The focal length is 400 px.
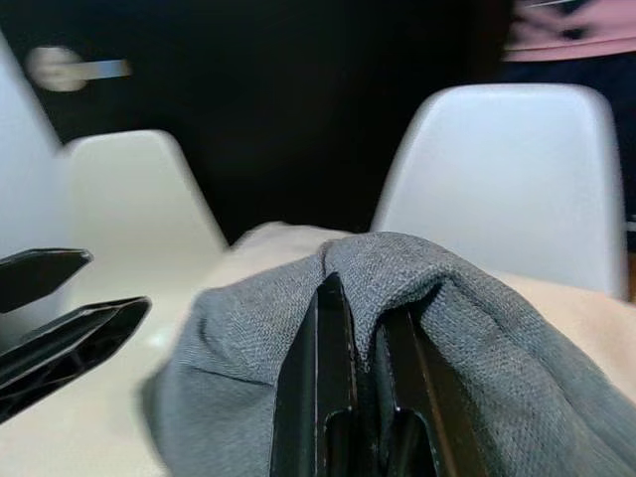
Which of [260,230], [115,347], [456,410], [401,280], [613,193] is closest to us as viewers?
[456,410]

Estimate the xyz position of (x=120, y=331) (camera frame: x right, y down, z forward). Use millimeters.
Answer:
(-87, 43, 173)

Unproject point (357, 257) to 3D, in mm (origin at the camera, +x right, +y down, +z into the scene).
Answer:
(9, 6, 104)

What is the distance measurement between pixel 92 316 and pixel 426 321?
141 mm

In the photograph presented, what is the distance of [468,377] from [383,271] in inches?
1.13

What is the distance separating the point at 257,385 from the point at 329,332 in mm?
42

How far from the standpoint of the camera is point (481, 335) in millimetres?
89

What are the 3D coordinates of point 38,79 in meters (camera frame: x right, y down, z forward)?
(-0.474, -0.258, 0.669)

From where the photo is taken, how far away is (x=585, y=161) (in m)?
0.512

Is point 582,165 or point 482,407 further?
point 582,165

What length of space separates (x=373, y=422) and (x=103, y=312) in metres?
0.138

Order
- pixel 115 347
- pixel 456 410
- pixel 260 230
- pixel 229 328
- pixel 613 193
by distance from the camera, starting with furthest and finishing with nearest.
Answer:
pixel 260 230 > pixel 613 193 > pixel 115 347 > pixel 229 328 > pixel 456 410

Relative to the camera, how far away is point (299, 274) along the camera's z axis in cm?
11.8

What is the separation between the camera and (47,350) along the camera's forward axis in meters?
0.148

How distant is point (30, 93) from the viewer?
27.18 inches

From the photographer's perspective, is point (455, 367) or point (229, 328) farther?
point (229, 328)

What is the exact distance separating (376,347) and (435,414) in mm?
21

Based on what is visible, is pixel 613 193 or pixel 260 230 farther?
pixel 260 230

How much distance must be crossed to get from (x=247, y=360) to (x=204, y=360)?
0.71 inches

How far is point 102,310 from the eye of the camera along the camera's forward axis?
168mm

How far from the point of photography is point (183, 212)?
0.754 metres

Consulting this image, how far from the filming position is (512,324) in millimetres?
95

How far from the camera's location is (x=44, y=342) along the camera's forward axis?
150 mm
